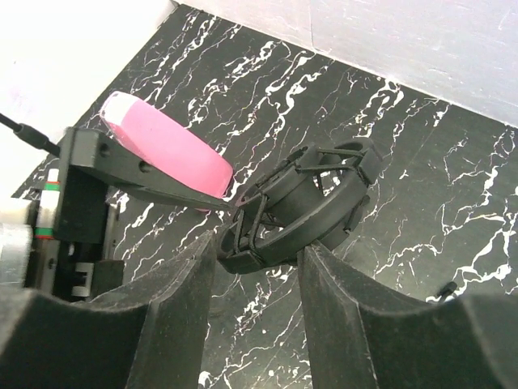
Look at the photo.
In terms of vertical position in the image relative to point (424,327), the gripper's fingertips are further up.
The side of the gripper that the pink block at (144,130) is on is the left.
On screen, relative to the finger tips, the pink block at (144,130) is higher.
